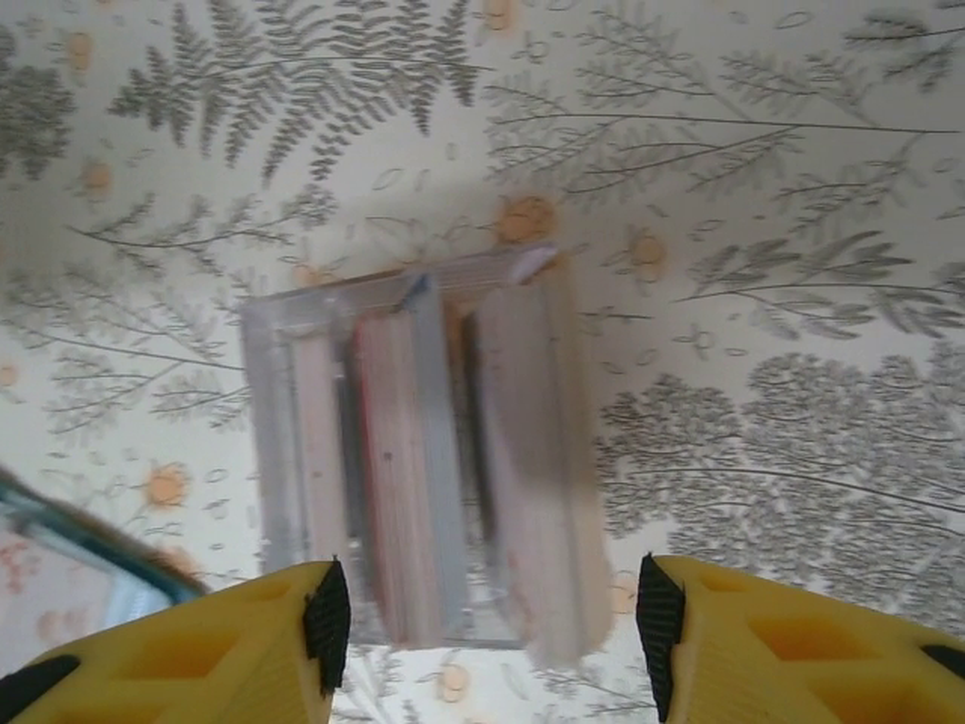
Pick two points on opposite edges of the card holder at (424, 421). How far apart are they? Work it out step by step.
True span ≈ 9.7 cm
Edge pixels: (397, 273), (446, 644)
Span in pixels = √((446 - 397)² + (644 - 273)²) = 374 px
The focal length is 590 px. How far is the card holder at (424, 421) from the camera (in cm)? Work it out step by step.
Distance from the camera = focal length · true span / span in pixels = 590 · 9.7 / 374 = 15.3 cm
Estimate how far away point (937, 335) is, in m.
0.189
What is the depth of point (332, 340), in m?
0.171
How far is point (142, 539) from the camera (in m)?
0.235
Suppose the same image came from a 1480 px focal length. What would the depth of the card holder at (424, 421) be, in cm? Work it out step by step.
Distance from the camera = focal length · true span / span in pixels = 1480 · 9.7 / 374 = 38.4 cm
